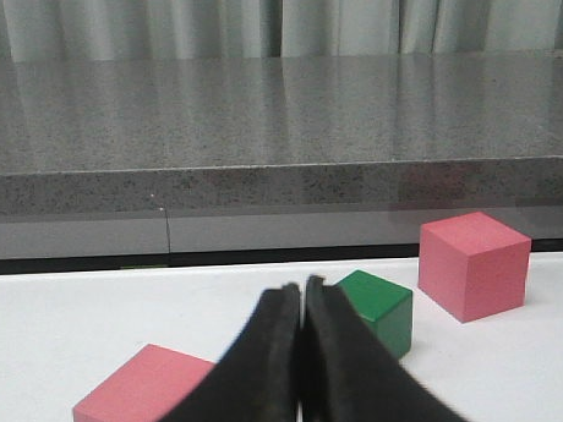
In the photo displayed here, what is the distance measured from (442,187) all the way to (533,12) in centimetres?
76.2

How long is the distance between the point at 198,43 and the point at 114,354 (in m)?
0.80

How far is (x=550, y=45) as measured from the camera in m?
1.13

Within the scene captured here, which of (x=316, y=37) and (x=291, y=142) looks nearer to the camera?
(x=291, y=142)

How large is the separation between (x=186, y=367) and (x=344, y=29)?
913 millimetres

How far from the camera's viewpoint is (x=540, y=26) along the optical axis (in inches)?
44.16

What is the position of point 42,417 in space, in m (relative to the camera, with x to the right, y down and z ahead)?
(-0.150, 0.129, 0.390)

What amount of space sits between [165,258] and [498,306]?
0.982 feet

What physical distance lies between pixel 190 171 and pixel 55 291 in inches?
6.05

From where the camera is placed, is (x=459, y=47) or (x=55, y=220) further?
(x=459, y=47)

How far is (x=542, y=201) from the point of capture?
54.1cm

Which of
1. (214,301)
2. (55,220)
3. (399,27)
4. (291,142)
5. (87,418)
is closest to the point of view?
(87,418)

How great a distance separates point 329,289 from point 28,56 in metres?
1.12

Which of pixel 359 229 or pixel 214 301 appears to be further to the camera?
pixel 359 229

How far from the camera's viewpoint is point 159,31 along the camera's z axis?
113.2 centimetres

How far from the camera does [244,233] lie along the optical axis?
0.56m

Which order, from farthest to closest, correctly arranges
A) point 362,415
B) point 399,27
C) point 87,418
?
point 399,27
point 87,418
point 362,415

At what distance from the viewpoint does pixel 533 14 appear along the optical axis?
1.12 meters

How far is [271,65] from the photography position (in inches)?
40.38

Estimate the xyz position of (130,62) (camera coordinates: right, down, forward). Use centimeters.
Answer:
(-27.0, -26.5, 107.6)

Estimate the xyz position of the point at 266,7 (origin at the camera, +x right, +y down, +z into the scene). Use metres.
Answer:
(-0.028, -0.377, 1.103)

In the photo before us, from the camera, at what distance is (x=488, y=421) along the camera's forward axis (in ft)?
1.22

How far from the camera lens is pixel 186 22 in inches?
43.32
